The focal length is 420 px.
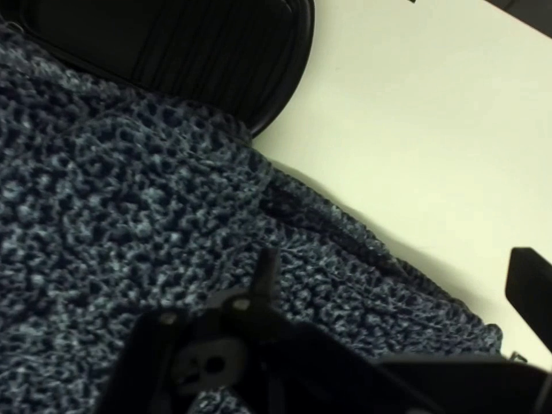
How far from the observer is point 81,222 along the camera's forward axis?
1.005 ft

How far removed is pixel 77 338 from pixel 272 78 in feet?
0.836

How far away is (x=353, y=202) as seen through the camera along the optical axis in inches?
16.13

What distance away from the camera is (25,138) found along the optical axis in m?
0.314

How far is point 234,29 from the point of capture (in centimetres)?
37.5

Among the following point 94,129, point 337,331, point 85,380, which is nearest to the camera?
point 94,129

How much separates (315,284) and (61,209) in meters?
0.215

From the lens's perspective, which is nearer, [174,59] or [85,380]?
[85,380]

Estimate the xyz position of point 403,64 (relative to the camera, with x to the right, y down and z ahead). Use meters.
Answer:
(0.120, -0.135, 0.390)

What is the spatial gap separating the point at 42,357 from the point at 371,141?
32.0 cm

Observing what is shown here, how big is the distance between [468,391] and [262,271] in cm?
6.9

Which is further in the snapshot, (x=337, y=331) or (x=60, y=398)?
(x=337, y=331)

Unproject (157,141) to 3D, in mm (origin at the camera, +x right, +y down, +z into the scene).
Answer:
(-79, -44, 292)

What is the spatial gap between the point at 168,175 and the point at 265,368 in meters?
0.223

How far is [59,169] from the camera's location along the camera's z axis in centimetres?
29.9

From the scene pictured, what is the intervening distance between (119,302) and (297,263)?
153mm

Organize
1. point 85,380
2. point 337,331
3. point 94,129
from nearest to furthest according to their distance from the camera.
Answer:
point 94,129 < point 85,380 < point 337,331

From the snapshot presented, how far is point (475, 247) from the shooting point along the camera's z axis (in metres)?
0.421

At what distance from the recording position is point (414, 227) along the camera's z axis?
0.416 metres

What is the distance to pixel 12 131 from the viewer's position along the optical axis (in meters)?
0.312

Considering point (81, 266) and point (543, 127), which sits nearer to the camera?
point (81, 266)

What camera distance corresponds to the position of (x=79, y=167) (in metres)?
0.297

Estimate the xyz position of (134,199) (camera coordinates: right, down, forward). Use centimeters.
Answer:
(-9.8, -0.5, 30.5)
